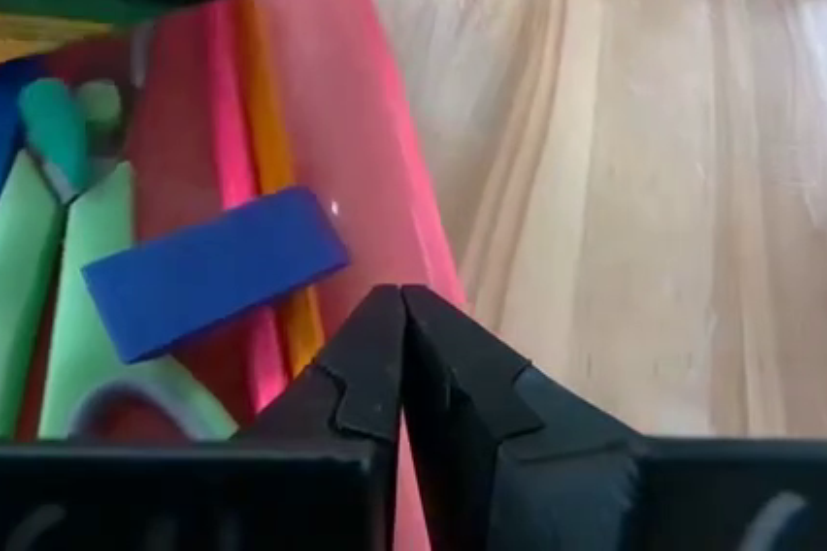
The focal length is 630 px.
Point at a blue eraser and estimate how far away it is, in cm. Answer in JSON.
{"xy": [181, 282], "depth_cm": 12.5}
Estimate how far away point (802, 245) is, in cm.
15.4
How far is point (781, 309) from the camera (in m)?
0.145
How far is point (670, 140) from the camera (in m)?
0.163
